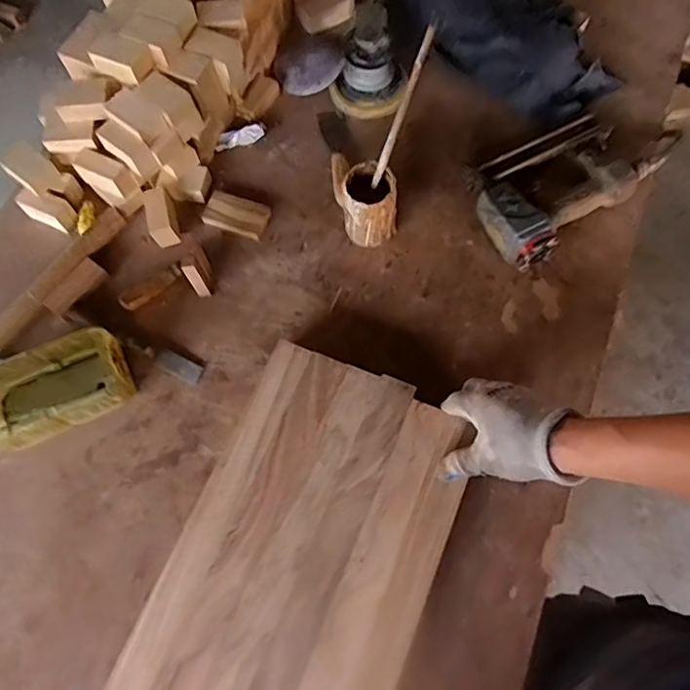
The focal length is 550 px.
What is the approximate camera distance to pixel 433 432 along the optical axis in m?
0.594

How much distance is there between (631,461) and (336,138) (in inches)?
22.23

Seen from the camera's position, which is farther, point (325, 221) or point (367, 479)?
point (325, 221)

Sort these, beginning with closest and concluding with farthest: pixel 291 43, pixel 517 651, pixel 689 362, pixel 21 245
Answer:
1. pixel 517 651
2. pixel 21 245
3. pixel 291 43
4. pixel 689 362

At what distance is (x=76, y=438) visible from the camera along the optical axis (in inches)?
25.25

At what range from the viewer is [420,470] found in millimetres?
581

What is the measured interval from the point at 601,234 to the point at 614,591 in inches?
36.61

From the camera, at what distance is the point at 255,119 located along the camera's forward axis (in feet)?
2.549

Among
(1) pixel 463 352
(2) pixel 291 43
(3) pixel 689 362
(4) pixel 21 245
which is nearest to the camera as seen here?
(1) pixel 463 352

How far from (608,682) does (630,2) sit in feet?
2.965

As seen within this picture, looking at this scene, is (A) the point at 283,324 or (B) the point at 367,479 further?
(A) the point at 283,324

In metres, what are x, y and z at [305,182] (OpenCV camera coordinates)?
(-0.055, -0.225, 0.755)

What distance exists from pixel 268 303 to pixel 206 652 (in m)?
0.393

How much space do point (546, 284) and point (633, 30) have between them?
452mm

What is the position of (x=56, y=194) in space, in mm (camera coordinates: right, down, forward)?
(-372, -194, 701)

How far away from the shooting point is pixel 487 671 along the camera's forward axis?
21.58 inches

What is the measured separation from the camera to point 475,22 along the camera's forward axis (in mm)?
763

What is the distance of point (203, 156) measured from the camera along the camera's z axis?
2.413 ft

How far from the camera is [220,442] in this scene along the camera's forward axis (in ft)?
2.111

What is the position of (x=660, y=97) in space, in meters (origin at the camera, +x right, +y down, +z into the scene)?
(0.446, -0.350, 0.771)

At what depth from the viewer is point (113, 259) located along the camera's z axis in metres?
0.707

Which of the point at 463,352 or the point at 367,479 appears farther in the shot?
the point at 463,352

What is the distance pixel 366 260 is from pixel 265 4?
40.8 centimetres
